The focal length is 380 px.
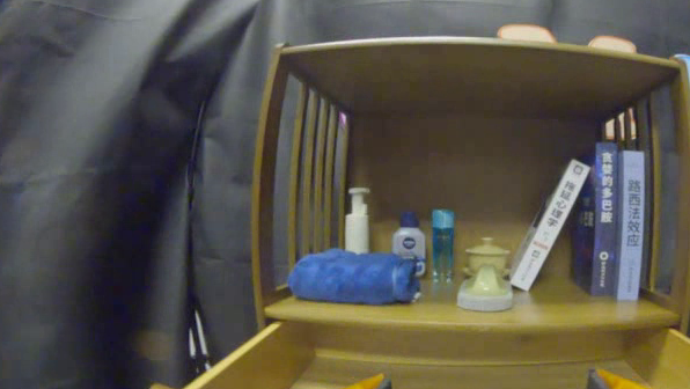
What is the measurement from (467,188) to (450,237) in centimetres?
14.1

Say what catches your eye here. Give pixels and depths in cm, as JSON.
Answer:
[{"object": "small white bottle", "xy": [410, 241], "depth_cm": 68.4}, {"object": "rolled blue towel", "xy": [353, 276], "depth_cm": 48.6}, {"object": "countertop", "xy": [553, 310], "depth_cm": 40.1}, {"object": "white pump bottle", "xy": [357, 222], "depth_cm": 70.1}, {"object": "pale lidded pot", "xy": [485, 276], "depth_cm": 45.2}]

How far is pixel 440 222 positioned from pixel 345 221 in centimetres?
17.8

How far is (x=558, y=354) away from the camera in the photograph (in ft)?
1.47

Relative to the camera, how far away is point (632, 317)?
0.33 meters

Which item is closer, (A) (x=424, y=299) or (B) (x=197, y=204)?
(A) (x=424, y=299)

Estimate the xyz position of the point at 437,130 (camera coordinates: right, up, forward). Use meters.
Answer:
(0.183, 0.154, 0.764)

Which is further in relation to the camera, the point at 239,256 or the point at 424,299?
the point at 239,256

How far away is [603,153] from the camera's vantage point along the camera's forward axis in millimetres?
475

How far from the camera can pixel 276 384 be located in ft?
1.36

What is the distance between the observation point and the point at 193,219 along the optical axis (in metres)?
0.84

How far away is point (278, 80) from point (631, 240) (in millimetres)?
560

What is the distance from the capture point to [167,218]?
80.5cm

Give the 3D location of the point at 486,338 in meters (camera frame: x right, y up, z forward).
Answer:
(0.194, -0.240, 0.483)

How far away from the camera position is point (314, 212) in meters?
0.65

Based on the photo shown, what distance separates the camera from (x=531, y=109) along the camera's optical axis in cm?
64.2

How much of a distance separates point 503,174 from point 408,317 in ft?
1.43

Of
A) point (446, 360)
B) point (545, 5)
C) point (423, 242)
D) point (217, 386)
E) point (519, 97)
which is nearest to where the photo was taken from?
point (217, 386)
